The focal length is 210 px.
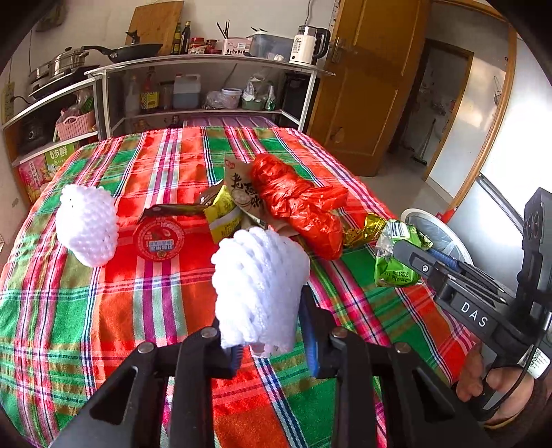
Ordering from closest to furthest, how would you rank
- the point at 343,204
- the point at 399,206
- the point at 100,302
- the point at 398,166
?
1. the point at 100,302
2. the point at 343,204
3. the point at 399,206
4. the point at 398,166

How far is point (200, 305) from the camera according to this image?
0.153 m

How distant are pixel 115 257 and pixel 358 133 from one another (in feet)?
5.139

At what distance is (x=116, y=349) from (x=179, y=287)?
0.075 metres

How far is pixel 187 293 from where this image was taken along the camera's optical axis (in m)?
0.157

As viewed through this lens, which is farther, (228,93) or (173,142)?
(228,93)

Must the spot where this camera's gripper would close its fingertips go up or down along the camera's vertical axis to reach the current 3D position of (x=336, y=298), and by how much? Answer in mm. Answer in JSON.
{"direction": "down", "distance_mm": 20}

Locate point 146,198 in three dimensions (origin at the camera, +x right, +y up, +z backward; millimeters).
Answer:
(-157, 49, -228)

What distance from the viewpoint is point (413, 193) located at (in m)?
1.719

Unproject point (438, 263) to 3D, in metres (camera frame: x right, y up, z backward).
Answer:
(0.118, -0.019, -0.117)

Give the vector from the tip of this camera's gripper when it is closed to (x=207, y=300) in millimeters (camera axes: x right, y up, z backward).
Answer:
(-52, -15, -27)

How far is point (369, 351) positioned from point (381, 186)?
182.3 cm

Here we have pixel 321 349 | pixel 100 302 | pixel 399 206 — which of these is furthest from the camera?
pixel 399 206

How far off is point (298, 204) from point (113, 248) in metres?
0.169

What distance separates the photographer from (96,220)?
0.402ft

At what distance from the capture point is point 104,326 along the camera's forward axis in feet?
0.372

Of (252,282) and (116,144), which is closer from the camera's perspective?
(252,282)

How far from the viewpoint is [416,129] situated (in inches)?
97.56

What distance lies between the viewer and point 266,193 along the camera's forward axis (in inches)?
7.66

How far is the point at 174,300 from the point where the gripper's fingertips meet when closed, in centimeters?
8.1

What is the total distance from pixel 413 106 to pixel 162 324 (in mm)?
3518

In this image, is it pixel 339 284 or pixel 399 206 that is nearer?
pixel 339 284

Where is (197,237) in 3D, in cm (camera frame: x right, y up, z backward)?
(-7.5, -0.1, -20.0)

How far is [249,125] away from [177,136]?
31.93 inches

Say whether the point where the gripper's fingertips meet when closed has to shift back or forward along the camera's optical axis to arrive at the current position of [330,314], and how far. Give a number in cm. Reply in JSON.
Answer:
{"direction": "back", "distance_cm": 3.8}

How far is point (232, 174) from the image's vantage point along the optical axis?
0.193m

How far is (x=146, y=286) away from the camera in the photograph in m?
0.152
